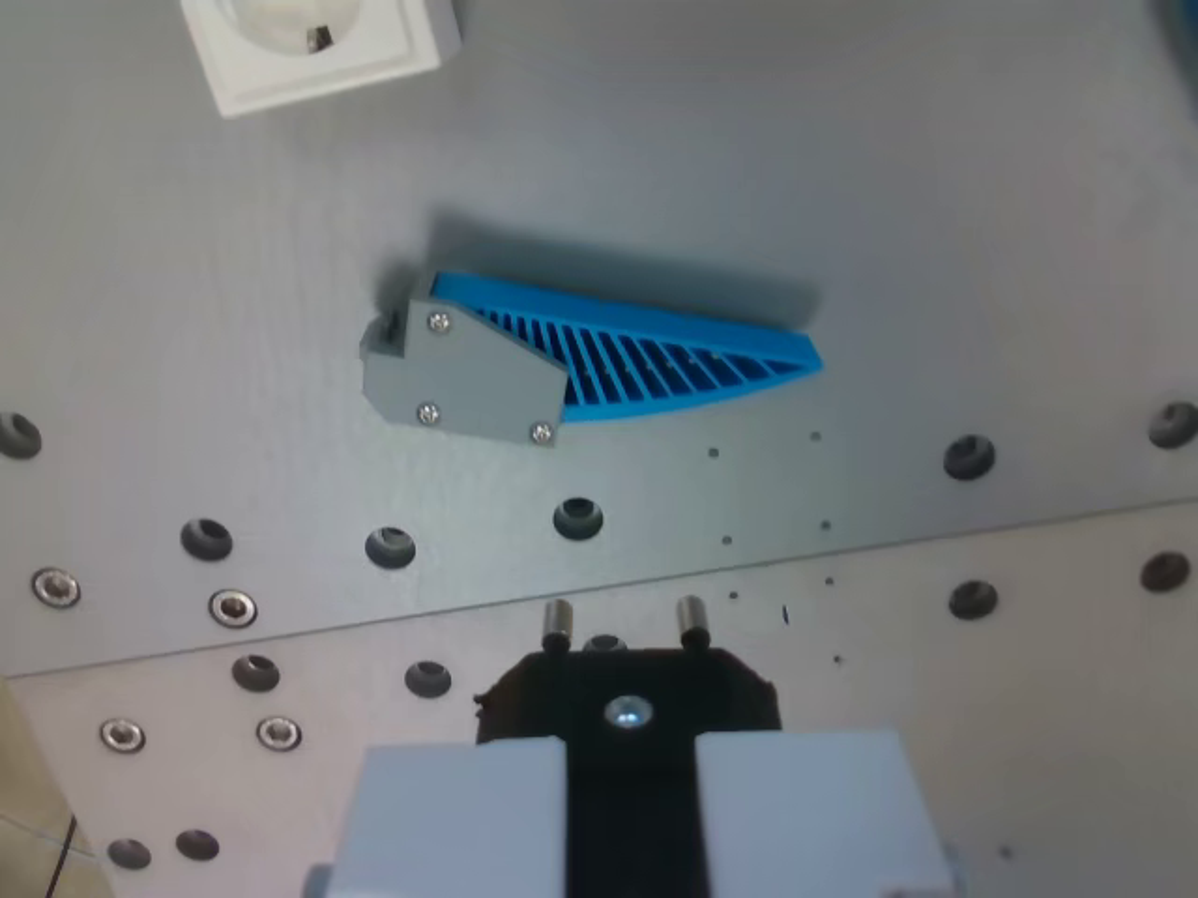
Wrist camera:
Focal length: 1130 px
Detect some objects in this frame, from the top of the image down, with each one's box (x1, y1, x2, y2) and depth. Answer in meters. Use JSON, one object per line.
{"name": "white power socket", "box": [182, 0, 460, 118], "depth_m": 0.294}
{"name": "blue ribbed plastic finger", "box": [431, 273, 822, 421], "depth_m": 0.358}

